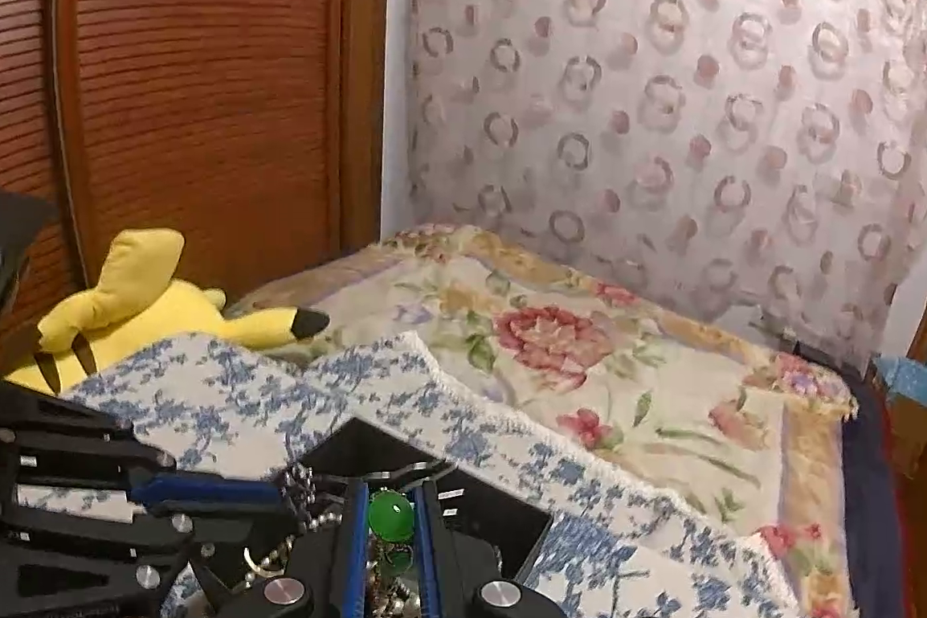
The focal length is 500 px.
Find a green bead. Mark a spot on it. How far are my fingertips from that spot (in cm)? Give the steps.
Where the fingertips would meet: pixel (395, 511), depth ≈ 12.9 cm
Green bead: pixel (392, 516), depth ≈ 11.6 cm
Forward = object depth − fingertip depth = 11.6 − 12.9 = -1.3 cm
Right of the fingertips ≈ -0.1 cm
Down from the fingertips ≈ -0.3 cm
Distance = √(forward² + right² + down²) = √((-1.3)² + (-0.1)² + (-0.3)²) = 1.3 cm
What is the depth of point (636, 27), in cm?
132.3
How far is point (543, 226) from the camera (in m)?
1.954
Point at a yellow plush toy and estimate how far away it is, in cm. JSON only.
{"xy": [153, 307], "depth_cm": 64.9}
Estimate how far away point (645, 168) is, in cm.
158.8
